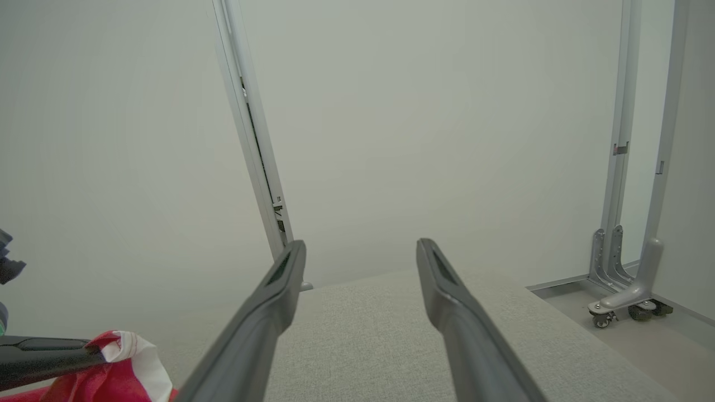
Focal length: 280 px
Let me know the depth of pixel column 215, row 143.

Around 664 millimeters.

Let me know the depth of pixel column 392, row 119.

Around 705 millimeters.

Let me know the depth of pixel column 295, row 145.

Around 697 millimeters.

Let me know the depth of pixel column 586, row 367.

Around 270 millimeters.

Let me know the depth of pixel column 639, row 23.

Around 678 millimeters.

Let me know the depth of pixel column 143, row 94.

Around 616 millimeters.

